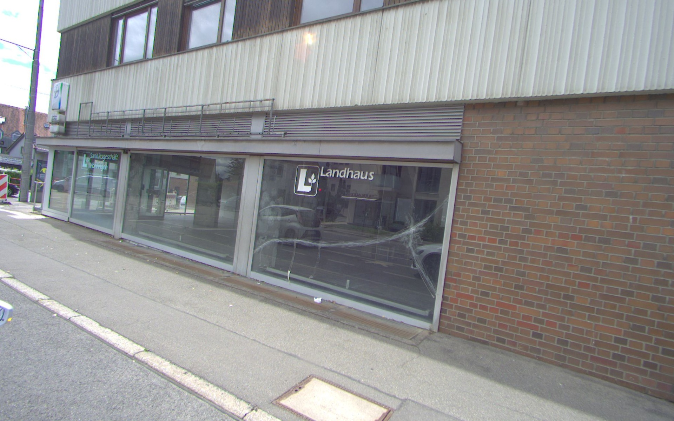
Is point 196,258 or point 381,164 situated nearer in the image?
point 381,164

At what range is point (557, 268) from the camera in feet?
13.1

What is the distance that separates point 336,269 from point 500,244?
442 centimetres

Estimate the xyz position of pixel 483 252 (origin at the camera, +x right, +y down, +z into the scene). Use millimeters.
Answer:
(1858, 404, 4440)

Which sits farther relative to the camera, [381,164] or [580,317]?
[381,164]

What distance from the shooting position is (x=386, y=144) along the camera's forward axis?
4.82 meters

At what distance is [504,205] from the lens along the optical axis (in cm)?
431

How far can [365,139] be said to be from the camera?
497 centimetres

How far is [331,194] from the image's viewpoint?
19302 mm

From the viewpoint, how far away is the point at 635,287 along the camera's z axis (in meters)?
3.63

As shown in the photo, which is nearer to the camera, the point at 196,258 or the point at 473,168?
the point at 473,168

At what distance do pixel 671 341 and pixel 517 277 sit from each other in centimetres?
145

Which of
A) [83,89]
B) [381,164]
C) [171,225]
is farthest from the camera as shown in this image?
[171,225]

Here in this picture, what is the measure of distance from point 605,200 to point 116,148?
400 inches

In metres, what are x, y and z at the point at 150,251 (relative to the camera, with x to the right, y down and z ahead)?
(-4.48, 0.73, 8.26)

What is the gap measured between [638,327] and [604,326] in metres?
0.29

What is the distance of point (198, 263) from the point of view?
744 centimetres

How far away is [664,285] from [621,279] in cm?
34

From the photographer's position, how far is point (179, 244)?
26.7 ft

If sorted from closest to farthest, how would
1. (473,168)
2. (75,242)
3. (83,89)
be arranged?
(473,168), (75,242), (83,89)

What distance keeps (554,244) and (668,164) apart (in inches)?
50.5

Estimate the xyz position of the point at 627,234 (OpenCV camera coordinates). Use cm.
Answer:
(306, 15, 367)

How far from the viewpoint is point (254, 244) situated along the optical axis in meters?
6.58
